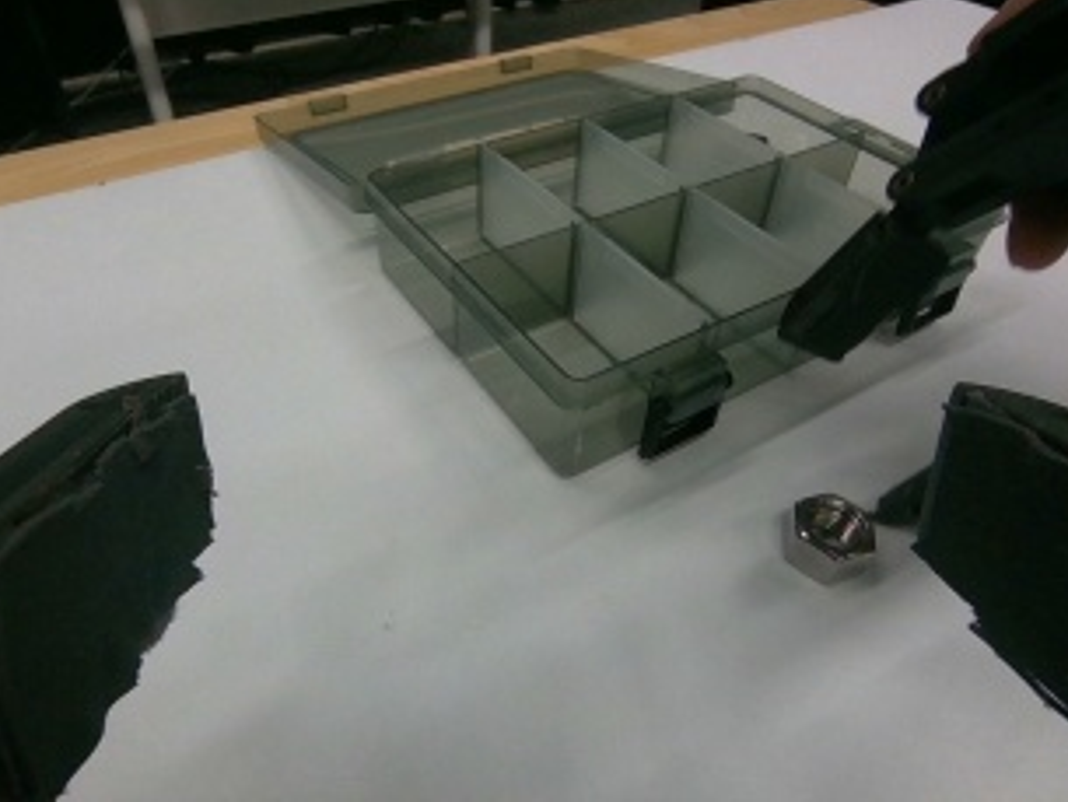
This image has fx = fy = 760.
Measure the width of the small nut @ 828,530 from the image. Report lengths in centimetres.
It measures about 2.2 cm.
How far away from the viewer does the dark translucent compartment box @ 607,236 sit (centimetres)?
24.6 cm.
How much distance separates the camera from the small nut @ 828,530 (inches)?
It's 7.9 in away.
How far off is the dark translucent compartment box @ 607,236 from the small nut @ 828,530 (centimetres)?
Straight line: 11.1 cm.
